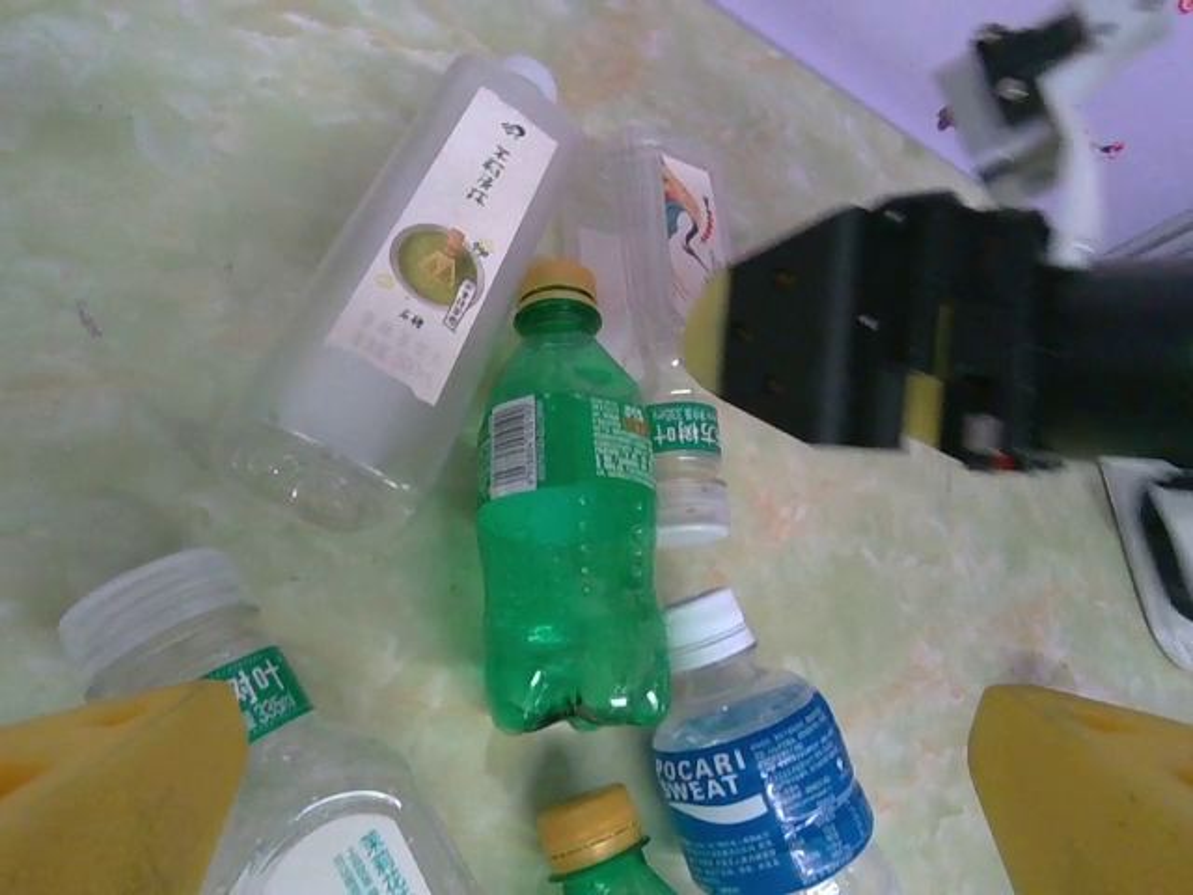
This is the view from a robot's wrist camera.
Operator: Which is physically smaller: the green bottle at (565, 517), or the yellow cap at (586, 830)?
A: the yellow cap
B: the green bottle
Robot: A
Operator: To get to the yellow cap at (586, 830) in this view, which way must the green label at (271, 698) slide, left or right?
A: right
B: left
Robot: A
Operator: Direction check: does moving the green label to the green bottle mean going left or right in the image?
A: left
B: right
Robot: B
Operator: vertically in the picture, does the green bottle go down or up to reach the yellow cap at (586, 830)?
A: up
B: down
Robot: B
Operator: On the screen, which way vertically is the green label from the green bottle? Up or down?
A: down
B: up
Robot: A
